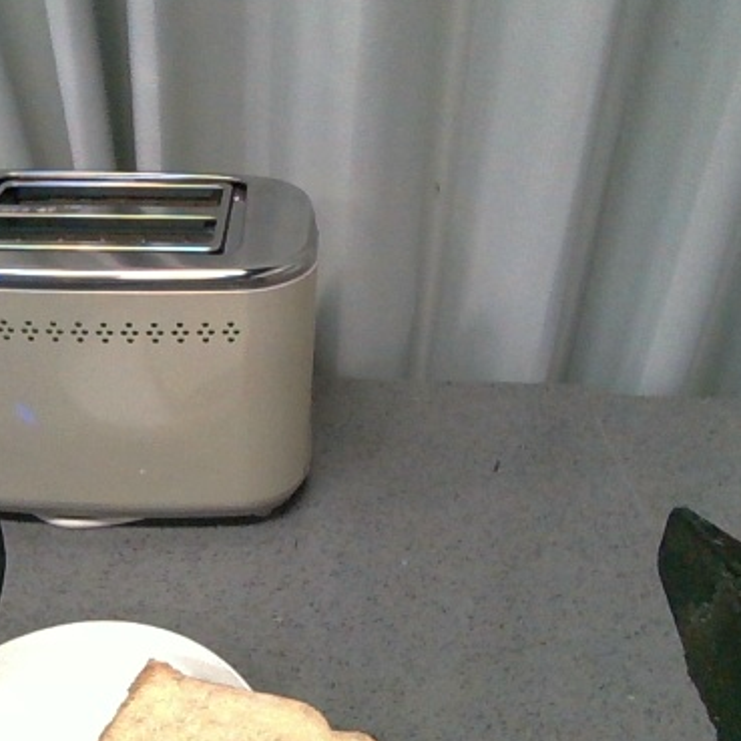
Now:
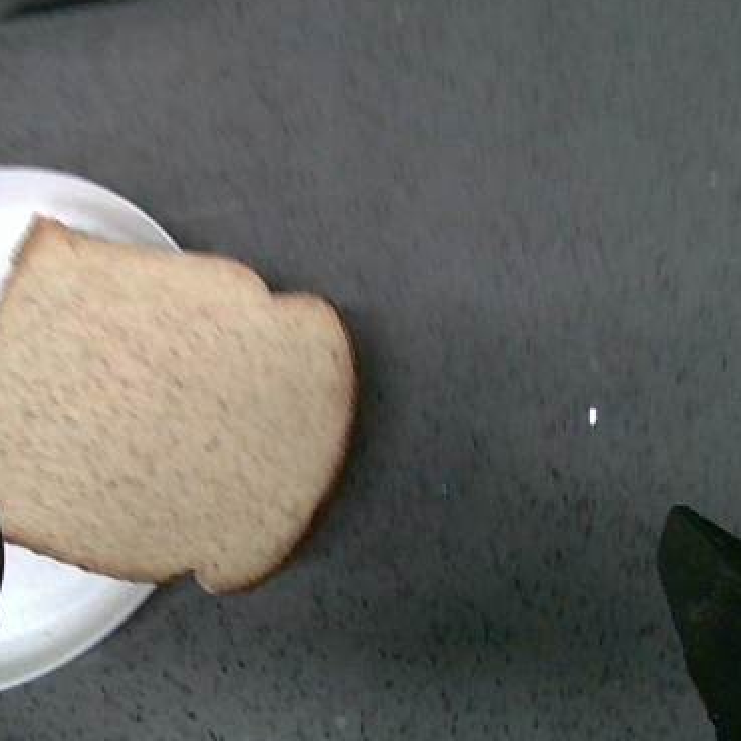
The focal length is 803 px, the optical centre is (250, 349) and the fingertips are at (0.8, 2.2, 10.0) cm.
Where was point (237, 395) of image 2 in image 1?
out of view
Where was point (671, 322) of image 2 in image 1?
out of view
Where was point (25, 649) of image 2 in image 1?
out of view
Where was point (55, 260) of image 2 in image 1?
[162, 691]
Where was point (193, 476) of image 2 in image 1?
out of view
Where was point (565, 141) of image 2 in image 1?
[526, 661]
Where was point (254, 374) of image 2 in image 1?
out of view
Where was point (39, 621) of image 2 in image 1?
out of view
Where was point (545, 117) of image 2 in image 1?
[510, 642]
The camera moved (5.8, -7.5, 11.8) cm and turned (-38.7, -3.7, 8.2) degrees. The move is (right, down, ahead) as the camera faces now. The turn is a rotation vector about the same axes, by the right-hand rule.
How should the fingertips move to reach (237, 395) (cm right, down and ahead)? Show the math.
Match in image 1: out of view, so can't triangulate
Depth ≈ 24.3 cm
Right of the camera = (x − centre x) × depth / focal length = (237 − 250) × 24.3 / 803 = -0.4 cm
Down from the camera = (y − centre y) × depth / focal length = (395 − 349) × 24.3 / 803 = 1.4 cm
From the fingertips = (right, down, depth) − fingertips = (-0.4, 1.4, 24.3) − (0.8, 2.2, 10.0) = (-1.2, -0.8, 14.3) cm
Between the fingers? no
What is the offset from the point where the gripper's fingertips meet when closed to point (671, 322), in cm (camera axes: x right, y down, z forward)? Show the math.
Match in image 1: out of view, so can't triangulate
Depth ≈ 26.6 cm
Right of the camera ≈ 14.1 cm
Down from the camera ≈ -0.9 cm
From the fingertips = (right, down, depth) − fingertips = (14.1, -0.9, 26.6) − (0.8, 2.2, 10.0) = (13.3, -3.1, 16.6) cm
Between the fingers? no
